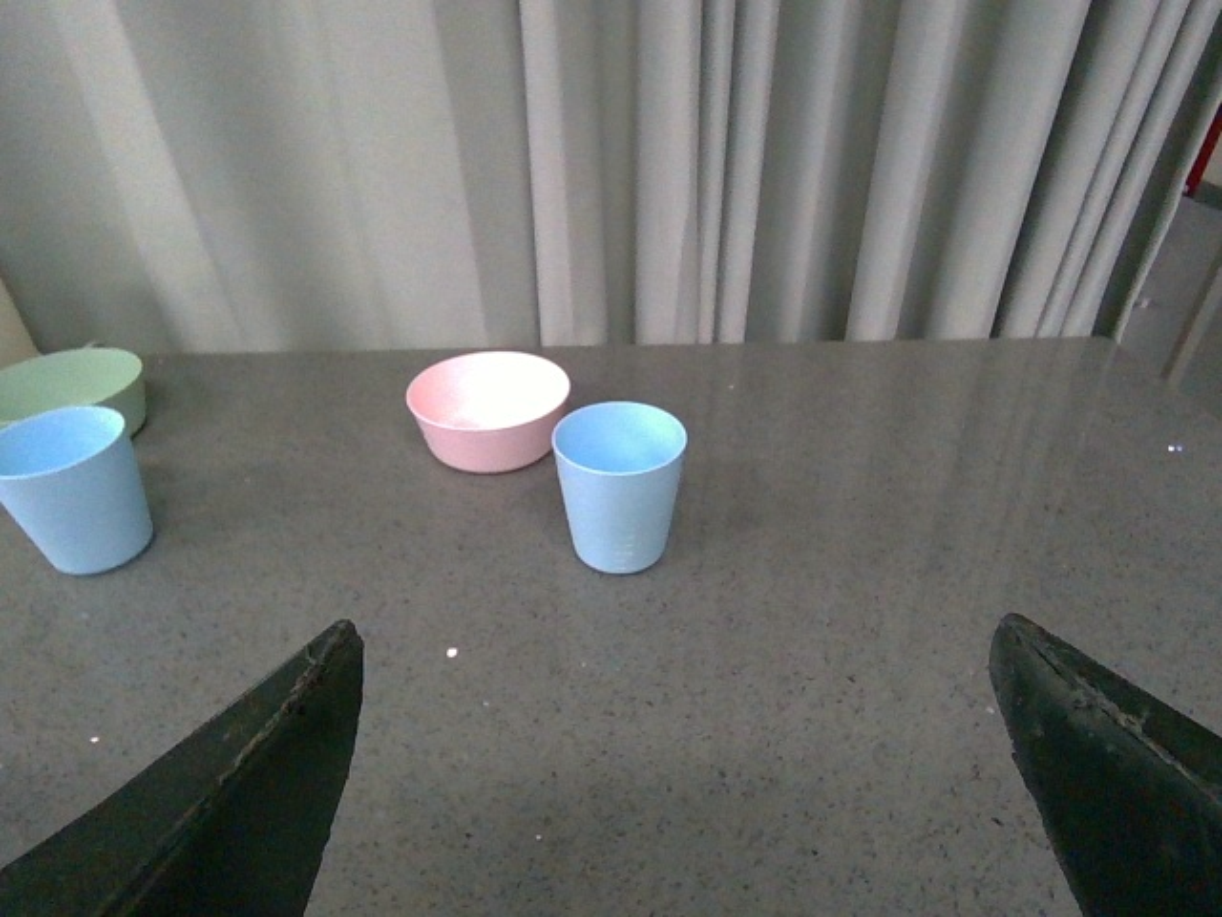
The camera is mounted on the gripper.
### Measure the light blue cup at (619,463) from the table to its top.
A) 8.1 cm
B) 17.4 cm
A) 8.1 cm

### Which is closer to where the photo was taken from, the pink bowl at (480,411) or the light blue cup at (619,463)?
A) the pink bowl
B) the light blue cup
B) the light blue cup

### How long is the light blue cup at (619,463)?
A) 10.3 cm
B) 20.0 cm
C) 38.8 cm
A) 10.3 cm

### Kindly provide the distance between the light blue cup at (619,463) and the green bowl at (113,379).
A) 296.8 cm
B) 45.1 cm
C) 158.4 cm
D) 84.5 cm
B) 45.1 cm

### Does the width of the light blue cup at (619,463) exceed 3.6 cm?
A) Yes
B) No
A) Yes

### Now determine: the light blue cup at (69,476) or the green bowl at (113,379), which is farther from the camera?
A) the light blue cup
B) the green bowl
B) the green bowl

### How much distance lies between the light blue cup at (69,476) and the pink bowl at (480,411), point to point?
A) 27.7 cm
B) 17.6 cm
A) 27.7 cm

